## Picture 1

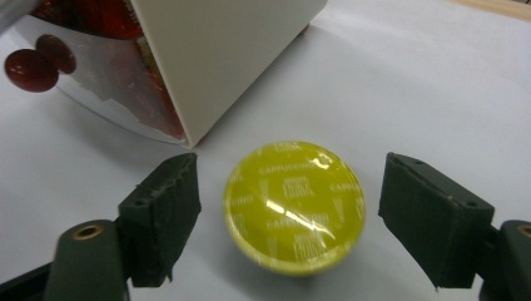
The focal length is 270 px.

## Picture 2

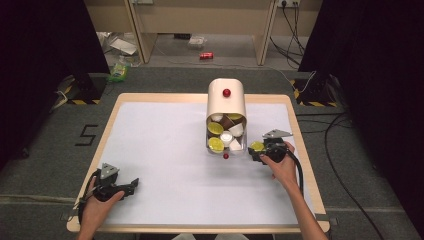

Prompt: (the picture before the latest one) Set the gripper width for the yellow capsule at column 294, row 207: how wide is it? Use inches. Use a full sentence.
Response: To grasp the yellow capsule at column 294, row 207, the gripper must open about 2.1 inches.

